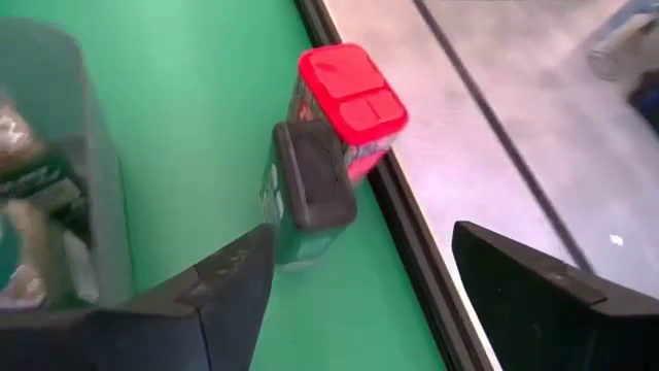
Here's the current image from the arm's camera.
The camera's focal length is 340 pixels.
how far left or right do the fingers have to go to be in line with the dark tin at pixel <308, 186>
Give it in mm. 20 millimeters to the left
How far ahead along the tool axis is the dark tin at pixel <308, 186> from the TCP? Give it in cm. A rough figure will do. 5 centimeters
